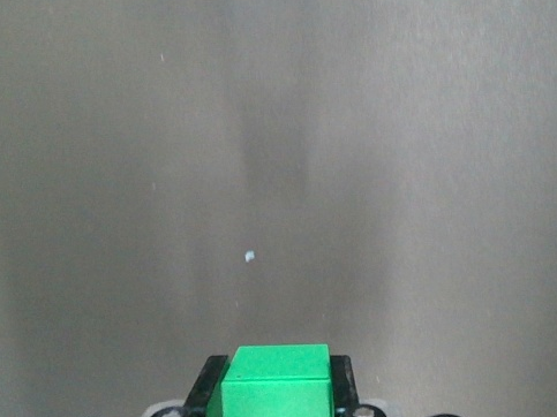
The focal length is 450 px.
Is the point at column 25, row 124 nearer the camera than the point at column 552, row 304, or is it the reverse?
The point at column 552, row 304
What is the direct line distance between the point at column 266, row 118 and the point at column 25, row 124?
6.1 inches
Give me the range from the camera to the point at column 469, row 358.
10.3 inches
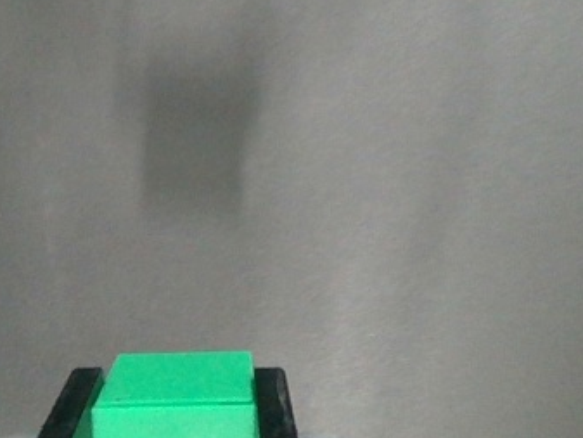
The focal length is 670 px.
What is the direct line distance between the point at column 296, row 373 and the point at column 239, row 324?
1.1 inches
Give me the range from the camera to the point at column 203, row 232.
9.4 inches
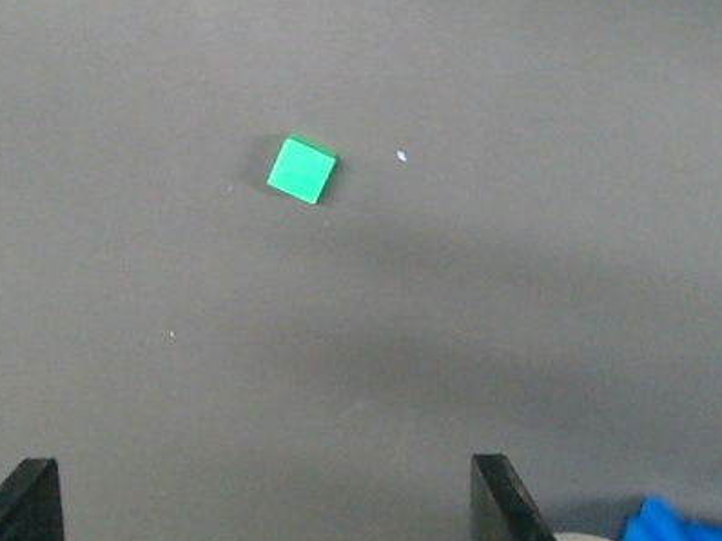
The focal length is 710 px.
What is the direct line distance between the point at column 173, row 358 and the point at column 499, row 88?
12.5 inches
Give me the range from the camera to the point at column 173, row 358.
21.5 inches
